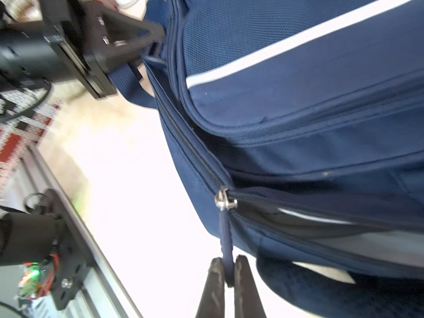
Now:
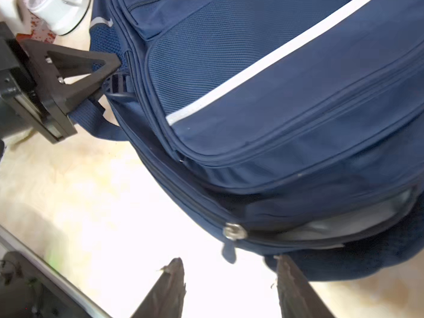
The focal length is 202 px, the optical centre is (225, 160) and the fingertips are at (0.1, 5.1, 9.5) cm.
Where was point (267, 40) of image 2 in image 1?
[319, 12]
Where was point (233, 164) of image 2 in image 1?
[245, 145]
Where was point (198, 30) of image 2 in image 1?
out of view
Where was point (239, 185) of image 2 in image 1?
[247, 168]
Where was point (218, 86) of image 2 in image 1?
[248, 55]
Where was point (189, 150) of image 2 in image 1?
[199, 117]
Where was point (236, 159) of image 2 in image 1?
[250, 140]
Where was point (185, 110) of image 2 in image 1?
[207, 75]
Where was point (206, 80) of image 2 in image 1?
[238, 47]
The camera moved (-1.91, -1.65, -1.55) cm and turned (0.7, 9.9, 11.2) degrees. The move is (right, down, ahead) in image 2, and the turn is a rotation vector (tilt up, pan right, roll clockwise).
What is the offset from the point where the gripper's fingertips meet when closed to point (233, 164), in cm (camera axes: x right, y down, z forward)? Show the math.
Match in image 1: (245, 145)
Lens distortion: small
Without the rotation = (245, 145) rotated by (-0.7, -9.9, -11.2) degrees = (207, 147)
Disparity in x = 207 - 233 = -26 px
Pixels from centre = 207 - 225 = -18 px
Depth = (focal length * move right - pixels from centre * move ahead) / disparity = (202 * (-1.91) - (-18) * (-1.55)) / (-26) = (-385.82 - 27.9) / (-26) = -413.72 / (-26) = 15.9 cm
Right of the camera = (x - centre x) * depth / focal length = (233 - 225) * 15.9 / 202 = 0.6 cm
Down from the camera = (y - centre y) * depth / focal length = (164 - 160) * 15.9 / 202 = 0.3 cm
From the fingertips = (right, down, depth) - fingertips = (0.6, 0.3, 15.9) - (0.1, 5.1, 9.5) = (0.5, -4.8, 6.4) cm
Would the fingertips close on that exact spot? no
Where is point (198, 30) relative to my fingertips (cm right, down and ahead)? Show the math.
Match in image 1: out of view, so can't triangulate
Estimated depth ~ 20.5 cm
Right of the camera ~ -2.8 cm
Down from the camera ~ -12.4 cm
From the fingertips = (right, down, depth) - fingertips = (-2.8, -12.4, 20.5) - (0.1, 5.1, 9.5) = (-2.9, -17.5, 11.0) cm
Would the fingertips close on that exact spot? no
